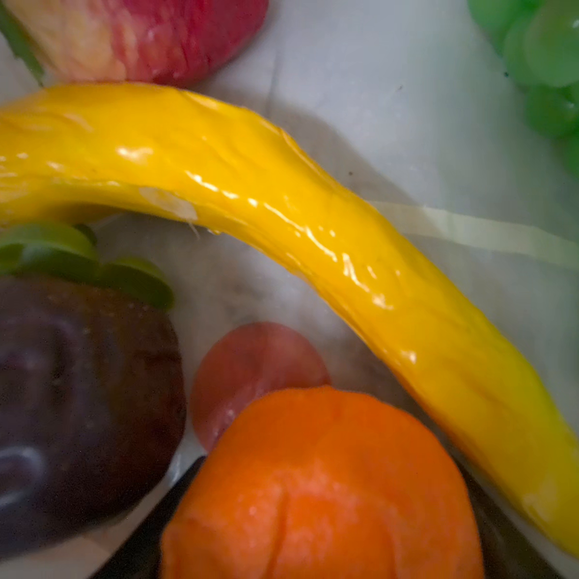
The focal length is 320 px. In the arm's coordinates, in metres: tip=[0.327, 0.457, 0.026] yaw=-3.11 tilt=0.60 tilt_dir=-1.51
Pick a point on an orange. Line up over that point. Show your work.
Orange: pixel (321, 481)
Going straight down, the gripper lands at: (327, 472)
Error right in the picture: about -0.001 m
Error up in the picture: about 0.013 m, ignoring height (the point only appears below the landing spot because of the viewpoint)
Picture right, in the arm's axes = (cos(yaw), sin(yaw)) = (cos(-3.11), sin(-3.11)) = (-1.000, -0.032)
Picture up, in the arm's axes = (-sin(yaw), cos(yaw)) = (0.032, -1.000)
Move = error right * picture right + error up * picture up = -0.001 * (-1.000, -0.032) + 0.013 * (0.032, -1.000) = (0.001, -0.013) m
New position = tip + move = (0.327, 0.457) + (0.001, -0.013) = (0.328, 0.444) m
Distance to move = sqrt(0.001^2 + (-0.013)^2) = 0.013 m
Already lined up (within 0.02 m)? 0.013 < 0.02, so yes
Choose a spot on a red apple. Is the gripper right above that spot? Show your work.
Red apple: pixel (140, 35)
Going straight down, the gripper lands at: (327, 472)
Error right in the picture: about -0.045 m
Error up in the picture: about 0.102 m
Picture right, in the arm's axes = (cos(yaw), sin(yaw)) = (cos(-3.11), sin(-3.11)) = (-1.000, -0.032)
Picture up, in the arm's axes = (-sin(yaw), cos(yaw)) = (0.032, -1.000)
Move = error right * picture right + error up * picture up = -0.045 * (-1.000, -0.032) + 0.102 * (0.032, -1.000) = (0.048, -0.101) m
New position = tip + move = (0.327, 0.457) + (0.048, -0.101) = (0.375, 0.356) m
Distance to move = sqrt(0.048^2 + (-0.101)^2) = 0.112 m
Lined up (within 0.02 m)? 0.112 >= 0.02, so no
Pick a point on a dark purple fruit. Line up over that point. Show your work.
Dark purple fruit: pixel (19, 391)
Going straight down, the gripper lands at: (327, 472)
Error right in the picture: about -0.048 m
Error up in the picture: about 0.028 m
Picture right, in the arm's axes = (cos(yaw), sin(yaw)) = (cos(-3.11), sin(-3.11)) = (-1.000, -0.032)
Picture up, in the arm's axes = (-sin(yaw), cos(yaw)) = (0.032, -1.000)
Move = error right * picture right + error up * picture up = -0.048 * (-1.000, -0.032) + 0.028 * (0.032, -1.000) = (0.049, -0.026) m
New position = tip + move = (0.327, 0.457) + (0.049, -0.026) = (0.376, 0.431) m
Distance to move = sqrt(0.049^2 + (-0.026)^2) = 0.055 m
Already lined up (within 0.02 m)? 0.055 >= 0.02, so no
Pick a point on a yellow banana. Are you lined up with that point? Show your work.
Yellow banana: pixel (270, 215)
Going straight down, the gripper lands at: (327, 472)
Error right in the picture: about -0.013 m
Error up in the picture: about 0.060 m
Picture right, in the arm's axes = (cos(yaw), sin(yaw)) = (cos(-3.11), sin(-3.11)) = (-1.000, -0.032)
Picture up, in the arm's axes = (-sin(yaw), cos(yaw)) = (0.032, -1.000)
Move = error right * picture right + error up * picture up = -0.013 * (-1.000, -0.032) + 0.060 * (0.032, -1.000) = (0.015, -0.060) m
New position = tip + move = (0.327, 0.457) + (0.015, -0.060) = (0.342, 0.397) m
Distance to move = sqrt(0.015^2 + (-0.060)^2) = 0.062 m
Lined up (within 0.02 m)? 0.062 >= 0.02, so no
